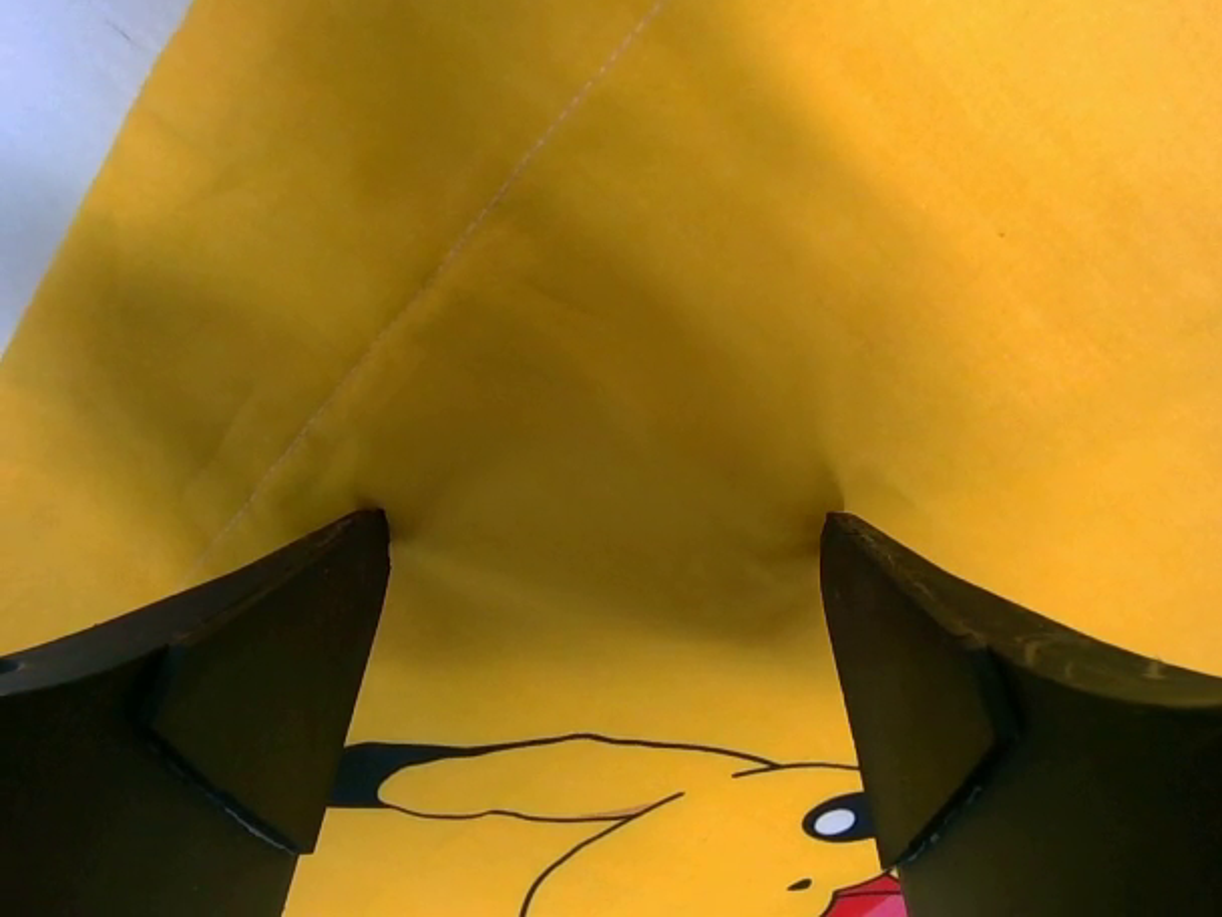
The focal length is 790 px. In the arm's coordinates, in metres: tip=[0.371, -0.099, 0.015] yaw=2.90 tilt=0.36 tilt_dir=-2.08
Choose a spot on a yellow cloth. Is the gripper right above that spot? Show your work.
Yellow cloth: pixel (609, 264)
Where the gripper would land: (599, 530)
Error right in the picture ≈ 0.002 m
Error up in the picture ≈ 0.053 m
Picture right, in the arm's axes = (cos(yaw), sin(yaw)) = (cos(2.90), sin(2.90)) = (-0.971, 0.239)
Picture up, in the arm's axes = (-sin(yaw), cos(yaw)) = (-0.239, -0.971)
Move = error right × picture right + error up × picture up = 0.002 × (-0.971, 0.239) + 0.053 × (-0.239, -0.971) = (-0.015, -0.051) m
Target = tip + move = (0.371, -0.099) + (-0.015, -0.051) = (0.356, -0.150) m
Length of the move = √((-0.015)² + (-0.051)²) = 0.053 m
Lined up (within 0.02 m)? 0.053 ≥ 0.02, so no
